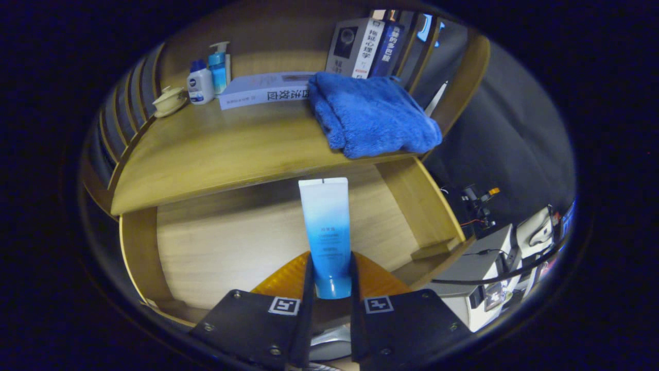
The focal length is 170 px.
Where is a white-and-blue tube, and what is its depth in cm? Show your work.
Pixel: (326, 232)
Endpoints: (308, 240), (349, 237)
Apparent size = sqrt((349 - 308)**2 + (240 - 237)**2) = 41 px
Real size ~ 3.3 cm
Distance from the camera = focal length * real size / apparent size = 170 * 3.3 / 41 = 13.7 cm
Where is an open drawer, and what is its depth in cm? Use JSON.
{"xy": [231, 241], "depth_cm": 21.8}
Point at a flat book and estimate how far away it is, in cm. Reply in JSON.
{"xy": [265, 90], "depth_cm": 22.1}
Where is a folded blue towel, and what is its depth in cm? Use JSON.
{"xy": [370, 116], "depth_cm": 16.6}
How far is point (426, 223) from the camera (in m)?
0.25
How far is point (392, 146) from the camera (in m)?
0.18
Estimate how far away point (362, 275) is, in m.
0.10
